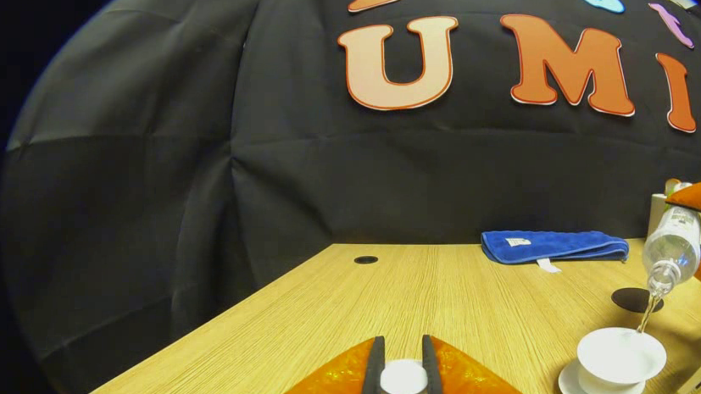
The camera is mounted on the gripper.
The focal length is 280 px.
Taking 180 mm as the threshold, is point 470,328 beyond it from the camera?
Yes
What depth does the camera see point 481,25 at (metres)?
0.499 m
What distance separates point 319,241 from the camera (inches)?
29.2 in
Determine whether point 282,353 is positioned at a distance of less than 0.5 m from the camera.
Yes
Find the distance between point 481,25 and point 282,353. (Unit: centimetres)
83.2 cm
